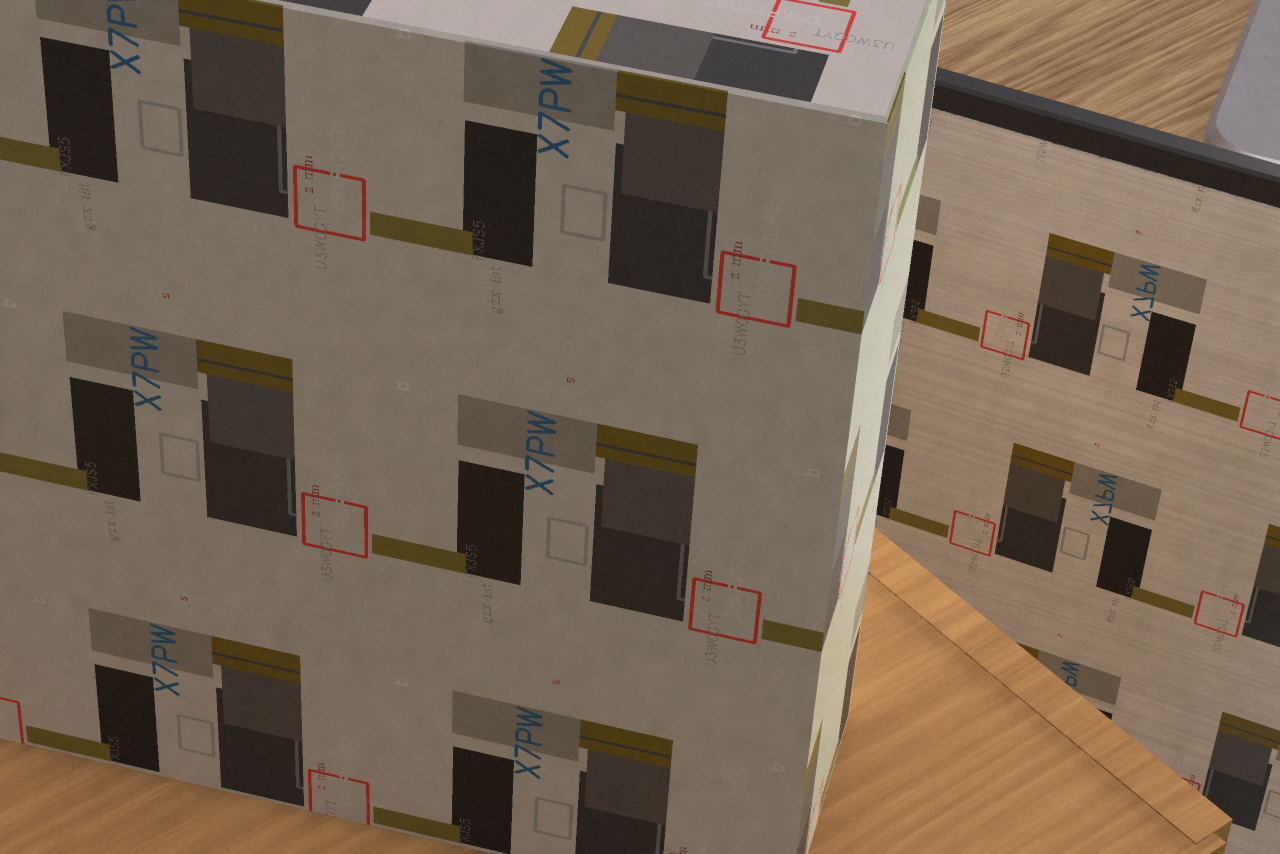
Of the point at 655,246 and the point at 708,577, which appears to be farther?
the point at 708,577

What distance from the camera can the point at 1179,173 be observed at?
0.869 metres

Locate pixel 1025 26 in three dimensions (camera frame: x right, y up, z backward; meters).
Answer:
(0.391, 0.406, -3.196)

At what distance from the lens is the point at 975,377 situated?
94.2 cm

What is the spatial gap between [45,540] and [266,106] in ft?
0.421

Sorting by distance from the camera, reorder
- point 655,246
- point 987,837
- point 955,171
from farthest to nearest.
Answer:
point 955,171 > point 987,837 > point 655,246

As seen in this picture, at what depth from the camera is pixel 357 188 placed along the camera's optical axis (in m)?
0.558

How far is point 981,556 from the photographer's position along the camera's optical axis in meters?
0.984

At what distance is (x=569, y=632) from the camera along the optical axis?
2.018ft

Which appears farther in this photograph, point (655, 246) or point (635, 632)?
point (635, 632)

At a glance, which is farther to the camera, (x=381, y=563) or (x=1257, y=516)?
(x=1257, y=516)

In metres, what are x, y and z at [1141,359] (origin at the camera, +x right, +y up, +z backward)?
(0.145, 0.020, -0.912)

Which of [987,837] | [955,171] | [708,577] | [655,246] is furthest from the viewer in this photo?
[955,171]

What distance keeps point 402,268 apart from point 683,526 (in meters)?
0.073

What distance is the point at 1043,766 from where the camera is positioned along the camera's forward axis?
69.1cm

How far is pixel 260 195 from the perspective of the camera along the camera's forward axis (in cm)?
56.5

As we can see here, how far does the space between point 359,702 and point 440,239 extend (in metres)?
0.124

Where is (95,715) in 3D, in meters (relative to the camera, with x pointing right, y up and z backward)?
(-0.115, -0.061, -0.667)

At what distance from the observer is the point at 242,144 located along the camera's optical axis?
0.559 meters

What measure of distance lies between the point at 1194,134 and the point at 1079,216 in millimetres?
2227

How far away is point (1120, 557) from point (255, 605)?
0.396 m

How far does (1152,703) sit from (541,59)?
0.516 meters

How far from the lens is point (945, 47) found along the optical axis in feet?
10.367
